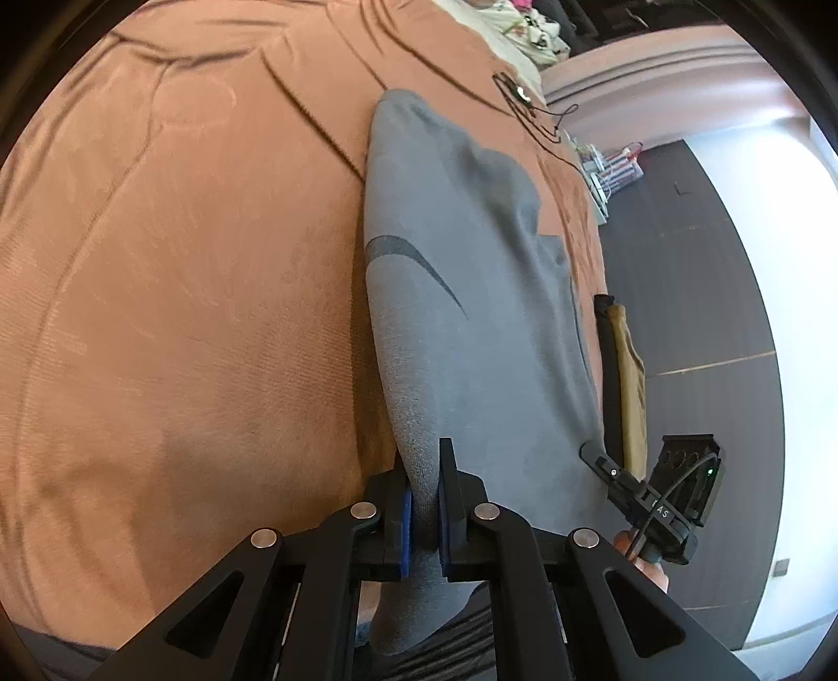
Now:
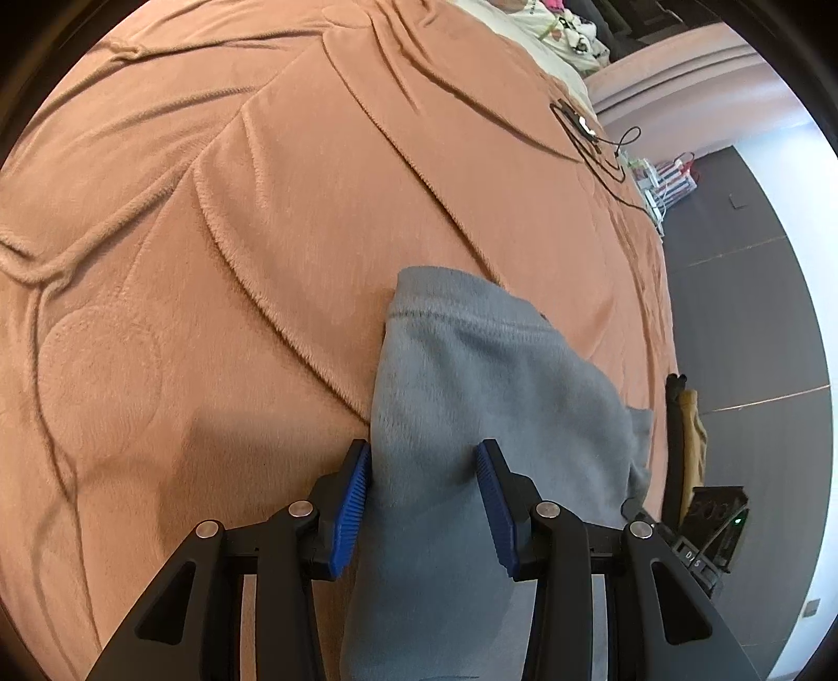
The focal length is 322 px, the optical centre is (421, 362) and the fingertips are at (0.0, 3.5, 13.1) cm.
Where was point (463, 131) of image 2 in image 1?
[414, 74]
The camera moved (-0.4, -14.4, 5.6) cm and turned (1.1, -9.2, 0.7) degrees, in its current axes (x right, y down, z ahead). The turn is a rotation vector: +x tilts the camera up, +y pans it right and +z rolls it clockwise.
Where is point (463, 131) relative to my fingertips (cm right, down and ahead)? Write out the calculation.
Match in image 1: (414, 74)
Lens distortion: too large to triangulate
Estimated depth ≈ 21.3 cm
Right of the camera ≈ 3.5 cm
Down from the camera ≈ -19.0 cm
Offset = (right, down, depth) - fingertips = (3.5, -19.0, 21.3) - (0.0, 3.5, 13.1) = (3.5, -22.5, 8.2) cm
Would the fingertips close on that exact spot? no
